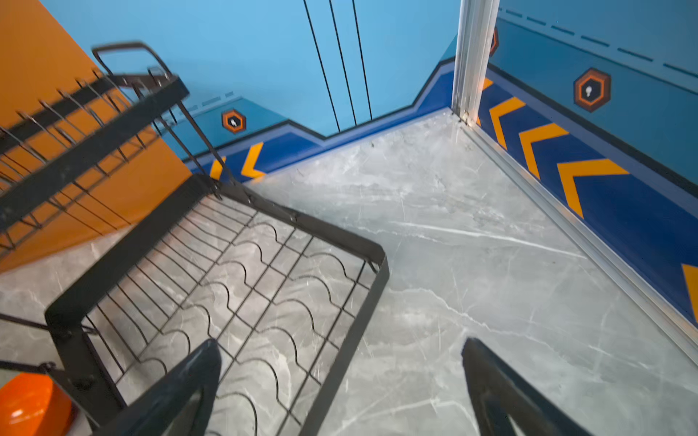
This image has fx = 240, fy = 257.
Horizontally in the photo, is the path from the dish rack seen at (219, 314) to the orange bowl seen at (52, 412) to the right or to the left?
=> left
Say whether the orange bowl seen at (52, 412) appears up or down from the dish rack seen at (219, 314) in the image.
=> down
Would the gripper fingertips undershoot the dish rack seen at (219, 314) given a forward move of 50cm?
=> Nope
